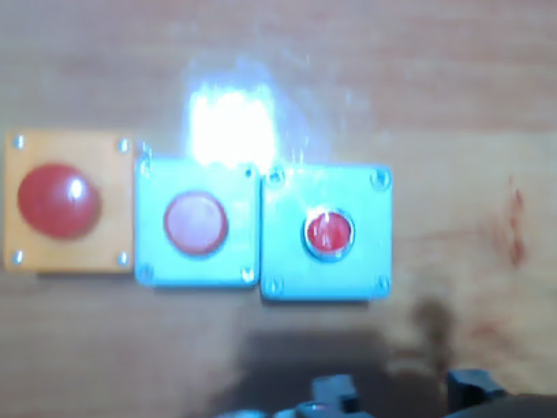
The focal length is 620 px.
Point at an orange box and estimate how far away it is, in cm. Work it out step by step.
Pixel: (97, 152)
Edge pixels: (68, 272), (70, 132)
Size in pixels = √((70 - 68)² + (272 - 132)²) = 140 px
Physical size ≈ 8.1 cm
Distance from the camera = focal length · physical size / size in pixels = 620 · 8.1 / 140 = 35.9 cm
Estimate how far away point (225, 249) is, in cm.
35.6
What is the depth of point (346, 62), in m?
0.429
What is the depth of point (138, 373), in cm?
42.5
